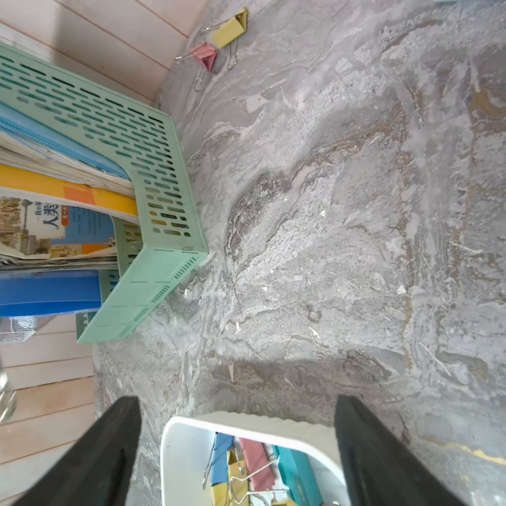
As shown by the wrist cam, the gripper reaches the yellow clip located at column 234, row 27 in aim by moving up.
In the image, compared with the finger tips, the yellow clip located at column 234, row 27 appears higher.
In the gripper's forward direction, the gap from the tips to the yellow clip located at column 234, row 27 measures 37 cm.
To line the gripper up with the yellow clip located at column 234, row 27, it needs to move 1 cm to the left.
